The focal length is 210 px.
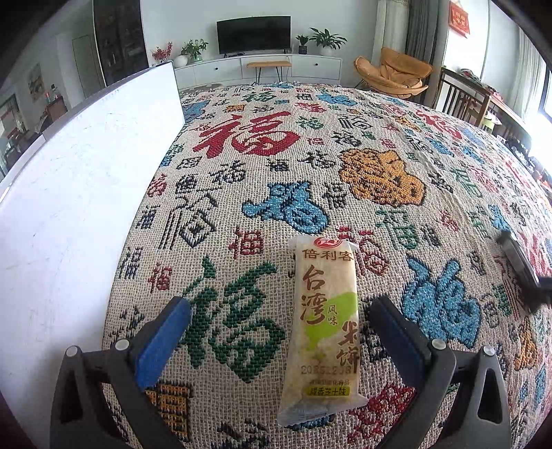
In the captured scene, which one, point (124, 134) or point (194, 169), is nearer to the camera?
point (124, 134)

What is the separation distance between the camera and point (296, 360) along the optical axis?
0.08 meters

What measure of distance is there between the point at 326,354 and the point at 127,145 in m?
0.20

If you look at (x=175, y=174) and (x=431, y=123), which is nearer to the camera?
(x=175, y=174)

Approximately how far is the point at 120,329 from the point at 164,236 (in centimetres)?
7.6

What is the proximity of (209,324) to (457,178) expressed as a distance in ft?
1.00

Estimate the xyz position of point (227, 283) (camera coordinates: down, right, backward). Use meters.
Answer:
(0.027, -0.030, -0.122)

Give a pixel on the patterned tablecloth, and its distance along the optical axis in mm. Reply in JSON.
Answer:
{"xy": [311, 165], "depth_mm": 186}

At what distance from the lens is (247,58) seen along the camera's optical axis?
1794 millimetres

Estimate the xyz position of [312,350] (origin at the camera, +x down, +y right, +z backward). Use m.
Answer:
(0.050, 0.015, -0.084)

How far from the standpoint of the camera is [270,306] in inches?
4.49

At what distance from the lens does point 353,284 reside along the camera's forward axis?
102 millimetres

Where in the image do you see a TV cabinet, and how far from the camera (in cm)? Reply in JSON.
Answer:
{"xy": [223, 69], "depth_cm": 188.3}

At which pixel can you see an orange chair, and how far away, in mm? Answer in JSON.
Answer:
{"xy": [393, 72], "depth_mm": 1416}

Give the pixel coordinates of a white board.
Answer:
[68, 207]

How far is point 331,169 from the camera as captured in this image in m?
0.18

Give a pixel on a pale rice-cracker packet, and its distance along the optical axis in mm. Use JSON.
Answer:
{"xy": [324, 325], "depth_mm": 90}

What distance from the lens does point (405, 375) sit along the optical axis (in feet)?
0.20

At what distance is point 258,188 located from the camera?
169 mm

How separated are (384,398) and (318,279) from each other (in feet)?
0.26

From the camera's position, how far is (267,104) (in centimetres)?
29.5

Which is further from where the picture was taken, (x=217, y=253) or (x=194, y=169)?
(x=194, y=169)
